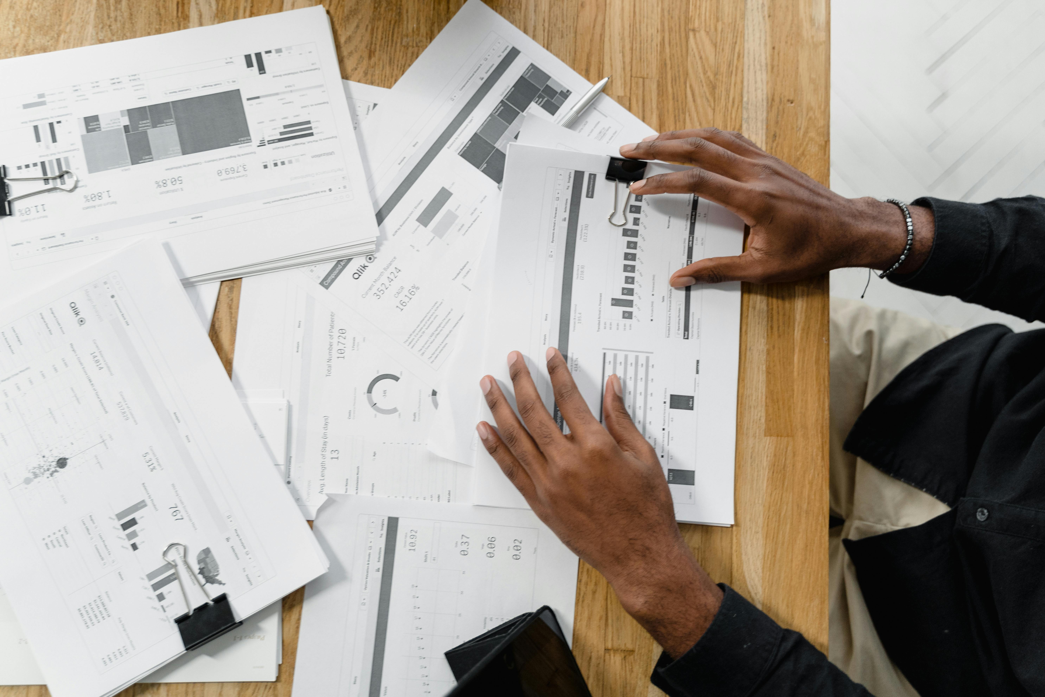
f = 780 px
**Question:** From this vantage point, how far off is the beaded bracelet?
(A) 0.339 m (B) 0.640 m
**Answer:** B

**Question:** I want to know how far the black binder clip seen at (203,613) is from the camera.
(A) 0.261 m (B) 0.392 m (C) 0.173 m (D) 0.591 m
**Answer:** D

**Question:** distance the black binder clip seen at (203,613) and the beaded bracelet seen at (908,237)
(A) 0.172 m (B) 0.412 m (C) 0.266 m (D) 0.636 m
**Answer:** D

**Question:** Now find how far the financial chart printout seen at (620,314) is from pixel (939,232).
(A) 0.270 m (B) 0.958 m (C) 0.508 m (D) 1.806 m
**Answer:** A

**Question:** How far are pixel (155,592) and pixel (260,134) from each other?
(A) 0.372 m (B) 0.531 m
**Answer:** A

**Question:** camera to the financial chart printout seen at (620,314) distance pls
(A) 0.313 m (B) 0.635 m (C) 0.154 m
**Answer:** B

